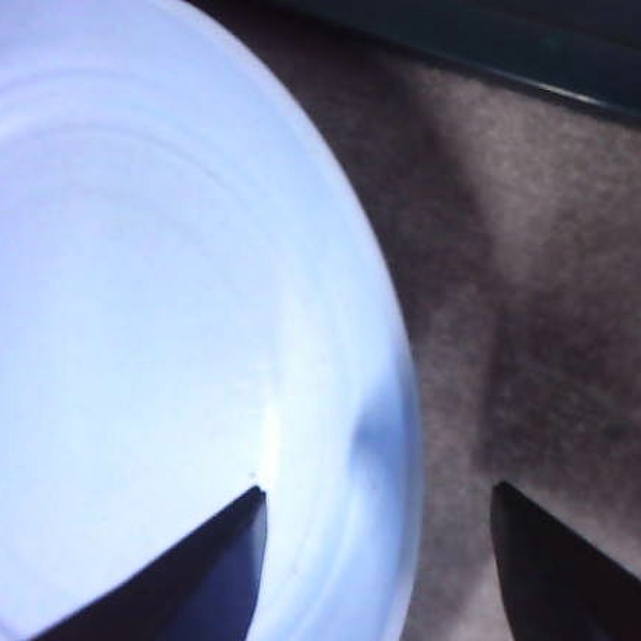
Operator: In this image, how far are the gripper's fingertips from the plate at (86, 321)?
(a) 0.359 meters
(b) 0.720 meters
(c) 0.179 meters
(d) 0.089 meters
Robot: (d) 0.089 meters
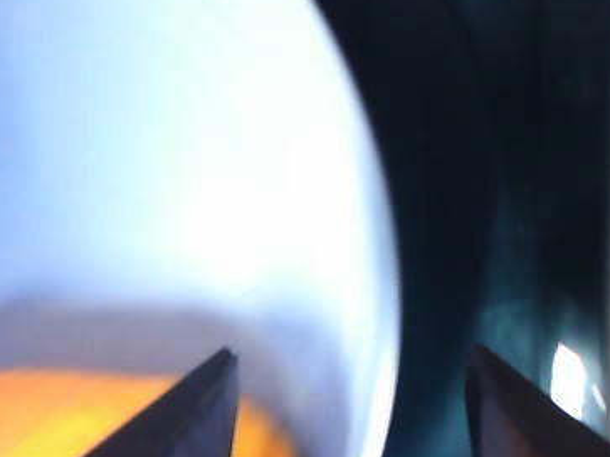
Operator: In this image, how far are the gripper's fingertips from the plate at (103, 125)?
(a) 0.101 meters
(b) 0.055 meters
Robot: (a) 0.101 meters
